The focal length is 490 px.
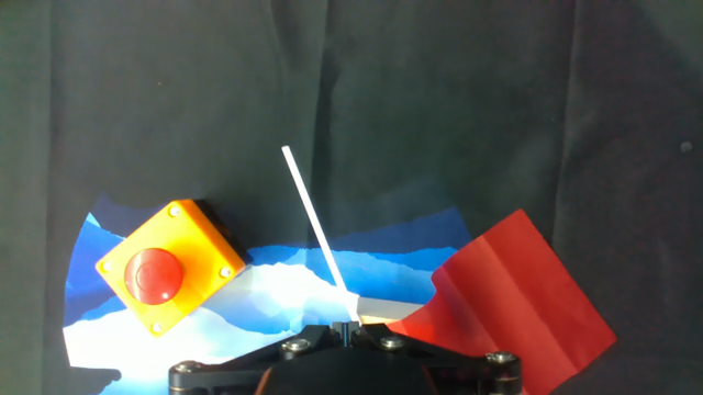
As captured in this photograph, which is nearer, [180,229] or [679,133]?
[180,229]

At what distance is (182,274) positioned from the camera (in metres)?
0.35

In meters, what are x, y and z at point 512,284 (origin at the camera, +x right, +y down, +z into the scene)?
(0.133, 0.078, 0.422)

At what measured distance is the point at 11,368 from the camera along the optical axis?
42.8 cm

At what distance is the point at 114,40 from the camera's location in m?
0.42

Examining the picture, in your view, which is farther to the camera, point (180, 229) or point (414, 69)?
point (414, 69)

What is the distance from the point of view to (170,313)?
0.36 m

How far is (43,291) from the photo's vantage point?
42.7 centimetres

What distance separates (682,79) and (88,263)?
20.71 inches

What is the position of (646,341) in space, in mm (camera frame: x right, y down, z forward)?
(247, 126, 423)

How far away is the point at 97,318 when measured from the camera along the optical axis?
427 millimetres

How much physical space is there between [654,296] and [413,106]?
26.0cm

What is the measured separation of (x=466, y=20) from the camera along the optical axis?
419 millimetres

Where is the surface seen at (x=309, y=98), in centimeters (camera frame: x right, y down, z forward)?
(-3.9, -8.1, 42.1)

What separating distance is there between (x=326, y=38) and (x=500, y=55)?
14.7 cm

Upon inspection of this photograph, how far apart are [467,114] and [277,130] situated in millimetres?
162

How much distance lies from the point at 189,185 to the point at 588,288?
1.148 ft

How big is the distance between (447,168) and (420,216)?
47 mm

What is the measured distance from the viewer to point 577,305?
16.63 inches

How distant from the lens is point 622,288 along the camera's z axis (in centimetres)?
42.3
